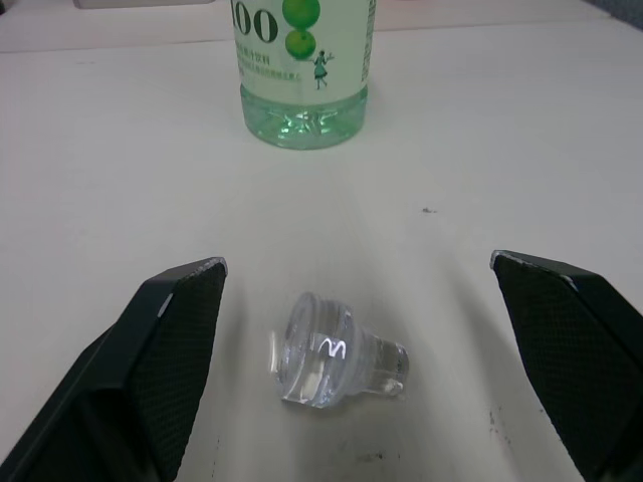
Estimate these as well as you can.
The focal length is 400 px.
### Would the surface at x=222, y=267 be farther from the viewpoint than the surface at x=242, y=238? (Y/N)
N

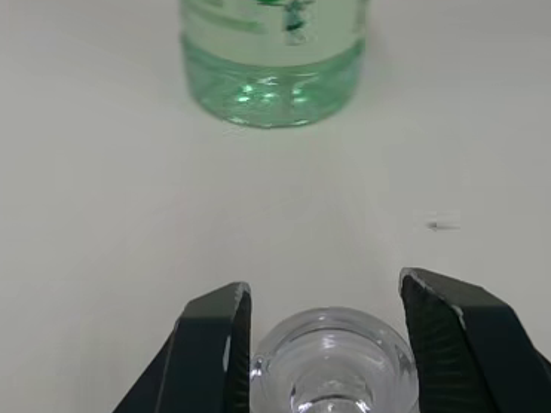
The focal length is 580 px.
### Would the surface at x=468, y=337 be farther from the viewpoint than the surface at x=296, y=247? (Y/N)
N

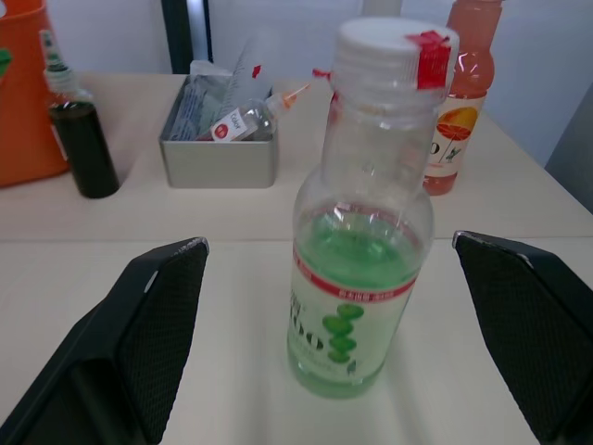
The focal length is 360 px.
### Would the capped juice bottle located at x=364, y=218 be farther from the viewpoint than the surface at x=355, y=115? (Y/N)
Y

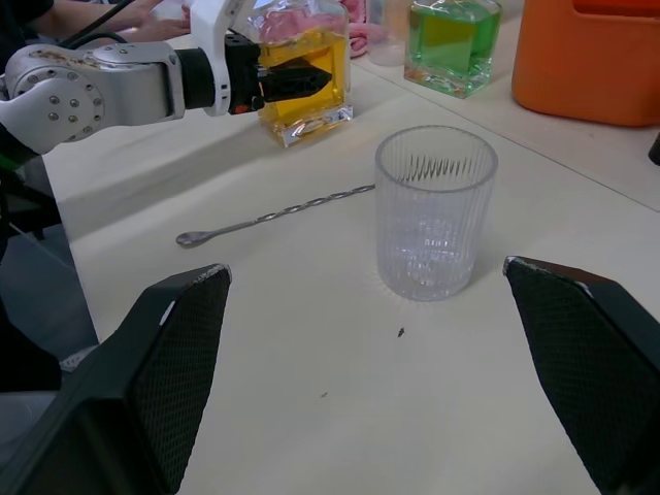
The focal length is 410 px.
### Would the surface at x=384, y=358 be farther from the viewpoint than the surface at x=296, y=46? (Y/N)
N

